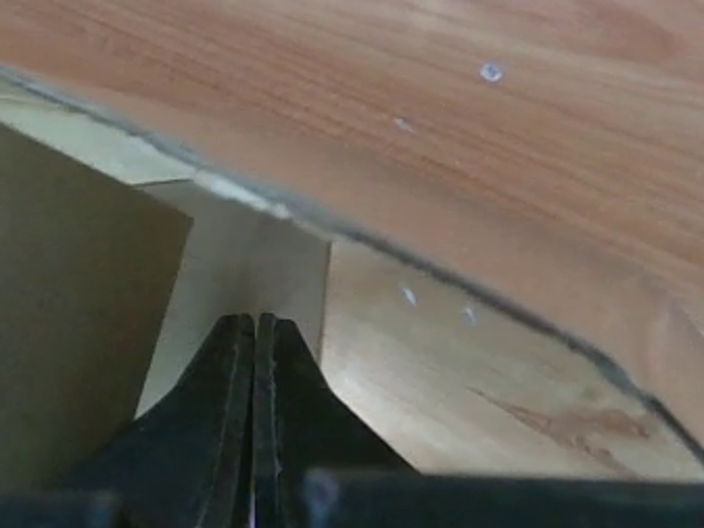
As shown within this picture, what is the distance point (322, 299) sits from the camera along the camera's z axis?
161 millimetres

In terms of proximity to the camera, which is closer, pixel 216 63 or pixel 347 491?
pixel 347 491

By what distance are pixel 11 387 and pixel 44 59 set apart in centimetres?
10.6

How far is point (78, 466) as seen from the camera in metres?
0.087

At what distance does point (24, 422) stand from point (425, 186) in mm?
82

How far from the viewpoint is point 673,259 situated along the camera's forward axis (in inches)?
5.46

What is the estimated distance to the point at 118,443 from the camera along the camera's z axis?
9.1cm

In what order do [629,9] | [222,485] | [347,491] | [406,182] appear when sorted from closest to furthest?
[347,491] < [222,485] < [629,9] < [406,182]

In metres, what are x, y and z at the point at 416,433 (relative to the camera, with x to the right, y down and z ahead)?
(0.011, 0.030, 0.164)

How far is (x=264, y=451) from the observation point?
0.092 metres

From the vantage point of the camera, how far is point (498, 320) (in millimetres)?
152

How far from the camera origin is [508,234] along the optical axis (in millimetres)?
146

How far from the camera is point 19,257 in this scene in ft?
0.274

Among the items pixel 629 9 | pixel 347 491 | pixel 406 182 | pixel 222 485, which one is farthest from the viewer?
pixel 406 182

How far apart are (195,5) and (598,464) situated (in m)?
0.104

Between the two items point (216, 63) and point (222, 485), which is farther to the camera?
point (216, 63)

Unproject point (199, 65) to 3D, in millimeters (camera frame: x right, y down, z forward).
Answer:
(-28, -36, 159)

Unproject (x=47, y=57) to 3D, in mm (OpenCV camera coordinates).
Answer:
(-61, -41, 171)

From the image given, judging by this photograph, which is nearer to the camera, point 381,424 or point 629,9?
point 629,9

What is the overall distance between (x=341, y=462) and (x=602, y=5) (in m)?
0.080

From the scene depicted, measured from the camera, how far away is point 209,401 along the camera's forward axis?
0.104 meters

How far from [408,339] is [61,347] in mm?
80

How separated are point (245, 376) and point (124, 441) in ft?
0.084
